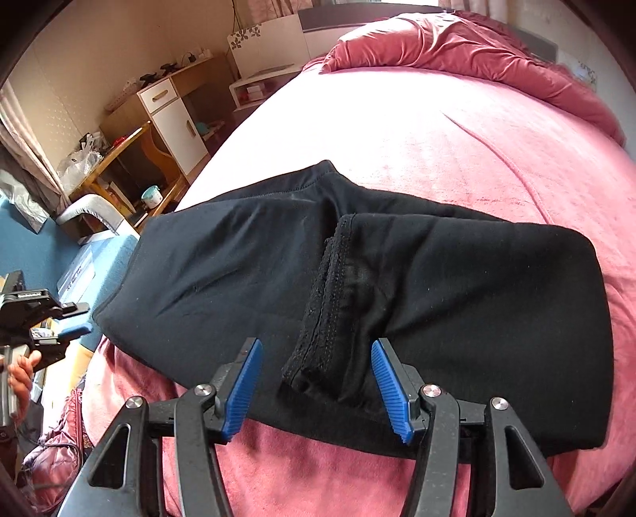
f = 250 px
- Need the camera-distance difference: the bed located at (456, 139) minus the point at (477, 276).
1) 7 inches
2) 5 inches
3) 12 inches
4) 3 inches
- 2
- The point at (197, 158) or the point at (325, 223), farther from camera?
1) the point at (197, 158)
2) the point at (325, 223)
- 1
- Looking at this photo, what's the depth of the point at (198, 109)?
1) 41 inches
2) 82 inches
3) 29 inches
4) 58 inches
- 4
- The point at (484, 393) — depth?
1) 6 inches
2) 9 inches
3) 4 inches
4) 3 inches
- 3
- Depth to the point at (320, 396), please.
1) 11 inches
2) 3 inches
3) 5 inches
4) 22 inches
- 3
